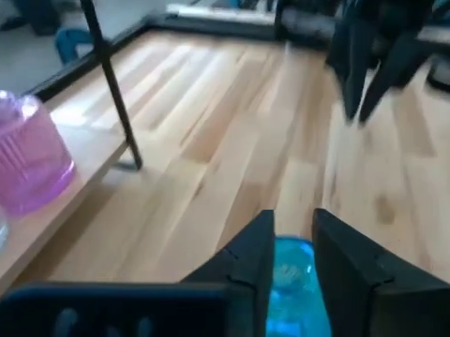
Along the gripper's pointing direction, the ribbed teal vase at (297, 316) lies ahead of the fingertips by 0.07 meters.
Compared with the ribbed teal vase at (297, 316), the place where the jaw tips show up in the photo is higher.
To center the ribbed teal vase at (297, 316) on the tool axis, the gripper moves 0.01 meters to the right and 0.11 meters down.
